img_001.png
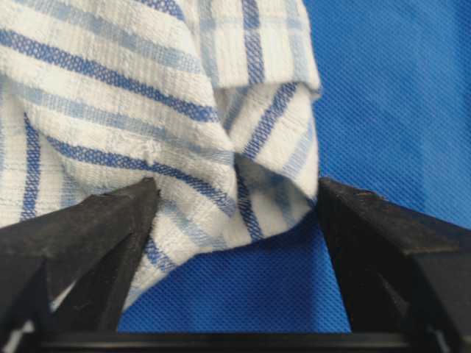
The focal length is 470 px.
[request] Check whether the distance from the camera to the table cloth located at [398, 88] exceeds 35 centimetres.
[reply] no
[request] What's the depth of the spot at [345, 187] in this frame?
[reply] around 14.5 centimetres
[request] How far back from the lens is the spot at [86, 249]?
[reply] around 10.9 centimetres
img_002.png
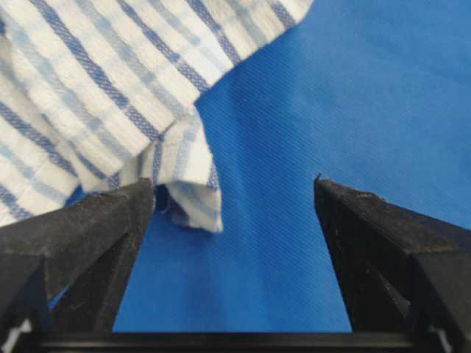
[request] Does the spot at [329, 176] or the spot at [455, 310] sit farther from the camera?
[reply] the spot at [329, 176]
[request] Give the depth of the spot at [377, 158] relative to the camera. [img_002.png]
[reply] around 20.9 centimetres
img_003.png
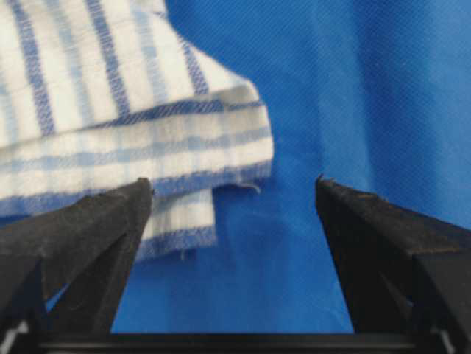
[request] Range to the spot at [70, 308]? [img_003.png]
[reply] around 12.7 centimetres
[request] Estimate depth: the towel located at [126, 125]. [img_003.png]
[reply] around 16.7 centimetres
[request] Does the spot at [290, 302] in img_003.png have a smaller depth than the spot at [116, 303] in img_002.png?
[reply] no
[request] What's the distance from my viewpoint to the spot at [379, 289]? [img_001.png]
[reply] around 12.4 centimetres
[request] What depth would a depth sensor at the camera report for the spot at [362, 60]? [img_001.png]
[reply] around 16.2 centimetres
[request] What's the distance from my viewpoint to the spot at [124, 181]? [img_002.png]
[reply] around 18.9 centimetres
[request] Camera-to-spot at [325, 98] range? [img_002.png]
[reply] around 21.1 centimetres
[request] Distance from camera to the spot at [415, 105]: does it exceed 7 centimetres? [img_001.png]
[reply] yes
